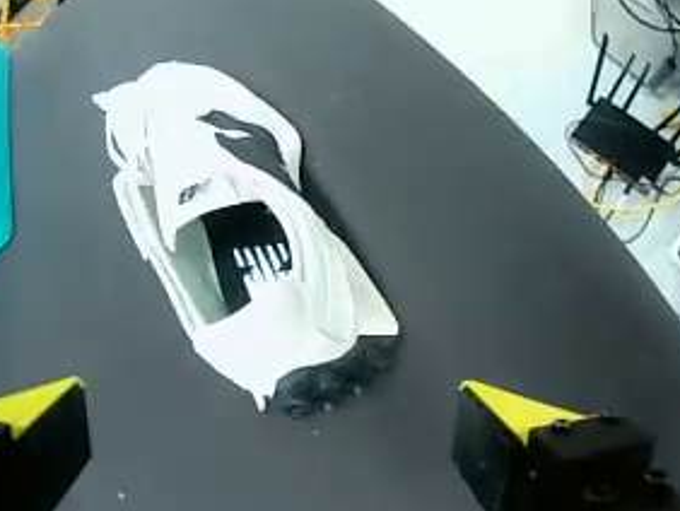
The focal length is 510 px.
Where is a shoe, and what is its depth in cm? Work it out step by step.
Location: (235, 150)
Edge pixels: (159, 279), (304, 203)
Span in pixels = sqrt((304 - 159)^2 + (279 - 203)^2) = 164 px
True span: about 8.8 cm
Depth = focal length * true span / span in pixels = 510 * 8.8 / 164 = 27.4 cm
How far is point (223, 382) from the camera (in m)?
0.308
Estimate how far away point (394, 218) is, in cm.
30.2
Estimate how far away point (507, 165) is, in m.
0.281
